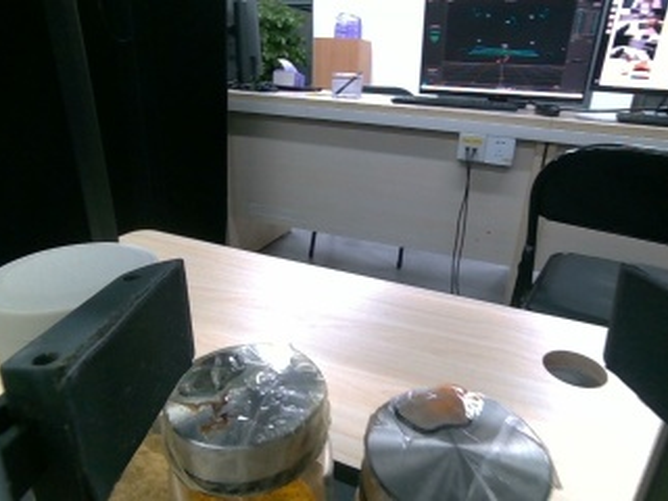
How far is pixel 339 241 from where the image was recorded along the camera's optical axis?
2.306 m

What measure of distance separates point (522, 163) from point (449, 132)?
0.265 meters

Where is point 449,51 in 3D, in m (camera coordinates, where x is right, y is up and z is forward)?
(0.460, 0.789, 1.773)

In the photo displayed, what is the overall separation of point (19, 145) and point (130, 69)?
38.6 cm

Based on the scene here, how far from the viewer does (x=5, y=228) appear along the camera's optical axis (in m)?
1.130

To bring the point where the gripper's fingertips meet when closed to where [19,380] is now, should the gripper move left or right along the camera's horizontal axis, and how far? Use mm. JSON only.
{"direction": "left", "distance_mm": 54}

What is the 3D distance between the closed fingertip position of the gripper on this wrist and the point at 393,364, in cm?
31.7

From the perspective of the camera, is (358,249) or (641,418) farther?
(358,249)

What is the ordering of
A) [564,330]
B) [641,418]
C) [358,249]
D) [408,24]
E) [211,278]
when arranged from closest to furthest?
[641,418]
[564,330]
[211,278]
[358,249]
[408,24]

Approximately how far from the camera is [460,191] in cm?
159.4

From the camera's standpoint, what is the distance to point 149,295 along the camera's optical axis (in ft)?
0.266

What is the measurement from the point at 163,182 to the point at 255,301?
1091 millimetres

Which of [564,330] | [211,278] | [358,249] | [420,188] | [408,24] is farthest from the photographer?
[408,24]

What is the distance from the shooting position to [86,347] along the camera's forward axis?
0.212ft

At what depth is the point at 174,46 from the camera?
1.336 metres

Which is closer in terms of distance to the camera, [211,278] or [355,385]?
[355,385]

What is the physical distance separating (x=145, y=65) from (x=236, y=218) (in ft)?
2.623

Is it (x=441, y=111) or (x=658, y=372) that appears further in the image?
(x=441, y=111)

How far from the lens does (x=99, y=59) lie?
52.63 inches

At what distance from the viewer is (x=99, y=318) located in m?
0.072

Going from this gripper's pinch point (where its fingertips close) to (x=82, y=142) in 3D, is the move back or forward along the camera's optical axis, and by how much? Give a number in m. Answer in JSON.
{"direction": "forward", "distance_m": 0.189}

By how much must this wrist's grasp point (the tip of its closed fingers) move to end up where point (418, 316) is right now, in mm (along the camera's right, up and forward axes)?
(78, -65, 380)

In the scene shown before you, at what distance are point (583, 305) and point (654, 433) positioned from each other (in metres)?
0.733

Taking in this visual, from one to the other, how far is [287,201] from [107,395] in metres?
1.852

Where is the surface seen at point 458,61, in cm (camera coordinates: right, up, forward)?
(49.3, 74.8, 177.3)

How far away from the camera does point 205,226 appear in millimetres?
1557

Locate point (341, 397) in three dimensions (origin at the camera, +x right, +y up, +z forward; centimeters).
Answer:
(0.6, -12.0, 36.9)
